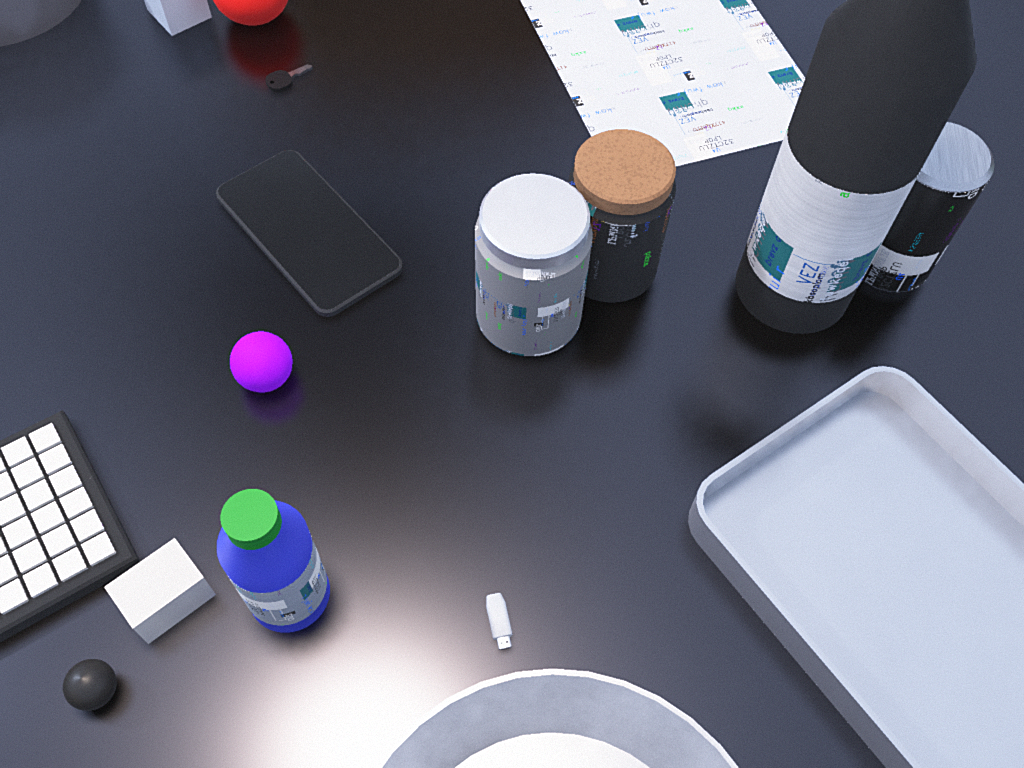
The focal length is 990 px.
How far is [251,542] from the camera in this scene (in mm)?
520

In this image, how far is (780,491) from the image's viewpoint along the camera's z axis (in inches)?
26.55

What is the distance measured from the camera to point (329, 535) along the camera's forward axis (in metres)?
0.654

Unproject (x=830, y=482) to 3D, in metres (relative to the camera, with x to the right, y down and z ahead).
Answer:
(0.219, 0.068, 0.679)

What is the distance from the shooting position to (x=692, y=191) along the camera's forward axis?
81.7cm

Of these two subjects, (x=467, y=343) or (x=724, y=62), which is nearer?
(x=467, y=343)

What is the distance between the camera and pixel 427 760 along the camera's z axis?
1.841 feet

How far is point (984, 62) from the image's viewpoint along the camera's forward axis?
905 millimetres

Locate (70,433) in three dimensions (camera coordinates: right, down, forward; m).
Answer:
(-0.301, 0.034, 0.673)

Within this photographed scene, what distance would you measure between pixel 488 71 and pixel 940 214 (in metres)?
0.410

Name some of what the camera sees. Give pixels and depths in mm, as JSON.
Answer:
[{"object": "ball", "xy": [89, 684], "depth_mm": 573}, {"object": "can", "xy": [932, 210], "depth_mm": 683}]

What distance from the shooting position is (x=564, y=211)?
0.648 metres

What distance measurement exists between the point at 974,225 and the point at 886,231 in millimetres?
189

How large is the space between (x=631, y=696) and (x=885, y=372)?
299 mm

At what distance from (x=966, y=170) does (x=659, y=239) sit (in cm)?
21.0

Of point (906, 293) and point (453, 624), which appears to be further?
point (906, 293)

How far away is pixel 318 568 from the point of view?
591 mm

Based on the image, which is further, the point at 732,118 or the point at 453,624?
the point at 732,118
